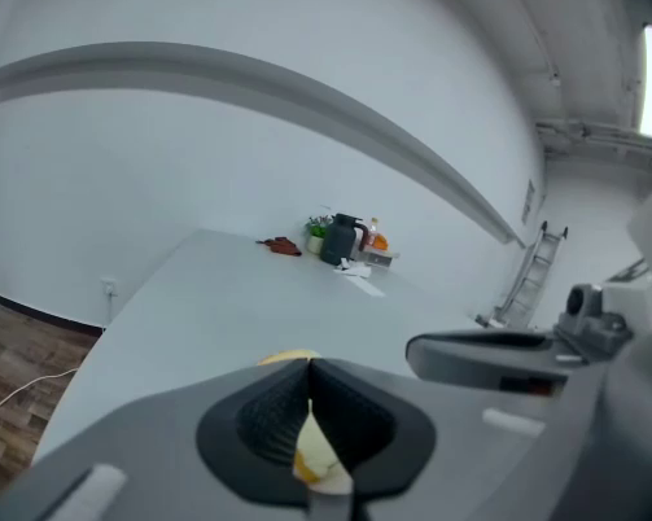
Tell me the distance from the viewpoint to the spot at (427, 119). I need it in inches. ~34.0 in.
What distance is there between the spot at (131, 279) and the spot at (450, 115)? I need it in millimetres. ~1930 mm.
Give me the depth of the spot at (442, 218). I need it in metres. ~1.353 m.
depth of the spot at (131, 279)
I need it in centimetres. ~66.2 cm.
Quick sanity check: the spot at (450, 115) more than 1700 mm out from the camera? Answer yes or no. No.
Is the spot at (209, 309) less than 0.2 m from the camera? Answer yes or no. No.
